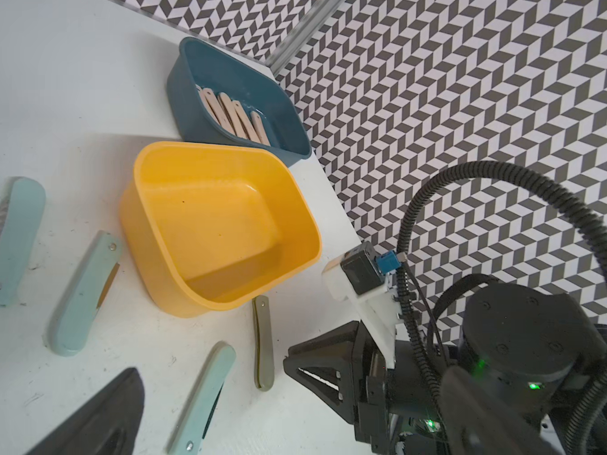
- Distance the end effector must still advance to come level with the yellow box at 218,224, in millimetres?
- 277 millimetres
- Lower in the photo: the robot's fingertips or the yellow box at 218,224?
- the robot's fingertips
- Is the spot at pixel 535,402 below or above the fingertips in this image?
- below
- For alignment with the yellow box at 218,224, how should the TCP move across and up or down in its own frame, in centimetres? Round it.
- 8 centimetres to the left, then 11 centimetres down
